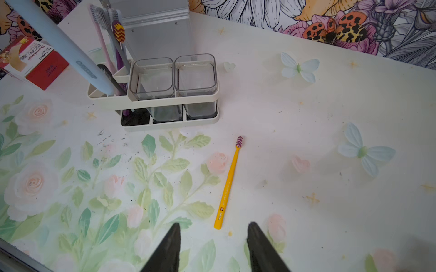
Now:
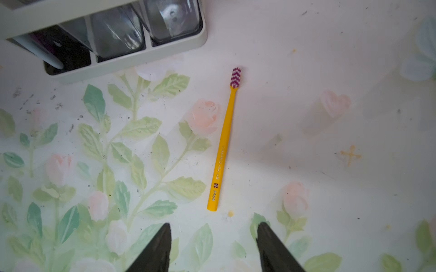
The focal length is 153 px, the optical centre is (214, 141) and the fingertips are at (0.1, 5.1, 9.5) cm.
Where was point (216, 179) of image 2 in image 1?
[222, 204]
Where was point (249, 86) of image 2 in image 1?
[247, 147]
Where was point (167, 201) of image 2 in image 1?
[186, 218]
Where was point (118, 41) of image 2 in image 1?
[168, 114]
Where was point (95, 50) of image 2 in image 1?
[153, 116]
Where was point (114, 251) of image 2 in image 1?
[138, 254]
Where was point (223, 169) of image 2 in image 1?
[227, 198]
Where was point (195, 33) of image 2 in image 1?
[212, 117]
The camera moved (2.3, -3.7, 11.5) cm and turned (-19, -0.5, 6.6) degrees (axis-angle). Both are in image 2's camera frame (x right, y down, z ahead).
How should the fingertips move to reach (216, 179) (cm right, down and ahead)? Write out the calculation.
In image 1: (222, 204)
Lens distortion: small, but non-square pixels can throw off triangulation
Depth by eye ~ 20.2 cm
Right of the camera ~ 0.4 cm
Down from the camera ~ 4.6 cm
From the fingertips = (right, down, depth) - fingertips = (0.4, 4.6, 20.2) - (0.1, 5.1, 9.5) = (0.3, -0.5, 10.7) cm
Is that point where the fingertips would close? no
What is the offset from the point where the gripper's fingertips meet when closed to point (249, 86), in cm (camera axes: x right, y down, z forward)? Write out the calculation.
In image 1: (247, 147)
Lens distortion: small
With the camera's turn undone = (247, 147) rotated by (19, 0.5, -6.6) degrees = (247, 91)
Parallax in y = 91 - 86 = 5 px, too small to triangulate
Depth by eye ~ 21.2 cm
Right of the camera ~ 5.0 cm
Down from the camera ~ -7.3 cm
From the fingertips = (right, down, depth) - fingertips = (5.0, -7.3, 21.2) - (0.1, 5.1, 9.5) = (4.9, -12.4, 11.7) cm
Is that point where the fingertips would close? no
